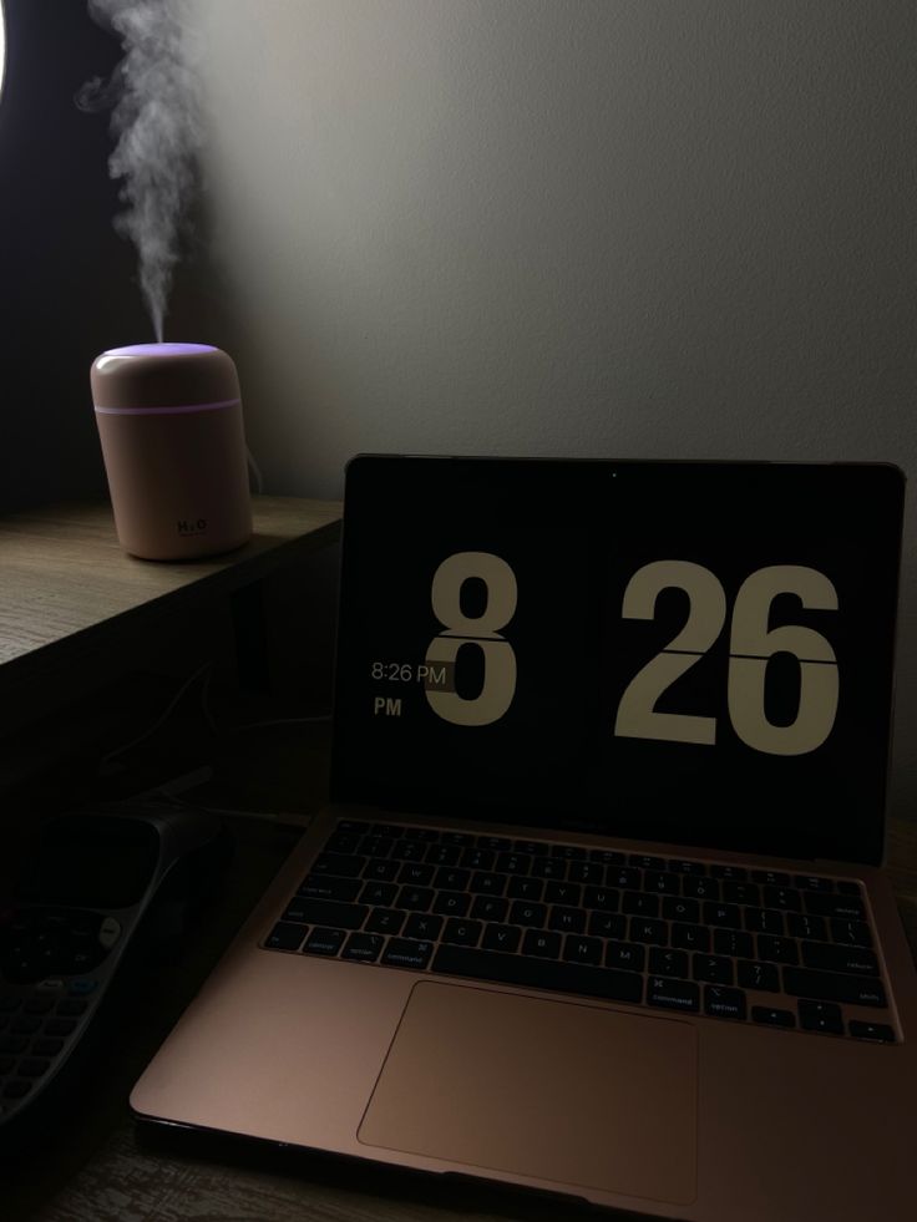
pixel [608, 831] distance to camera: 633 millimeters
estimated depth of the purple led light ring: 630 millimeters
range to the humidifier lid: 624 millimeters
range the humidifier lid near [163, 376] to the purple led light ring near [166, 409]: 17 millimeters
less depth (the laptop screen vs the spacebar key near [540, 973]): The spacebar key
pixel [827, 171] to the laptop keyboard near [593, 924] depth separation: 95 millimeters
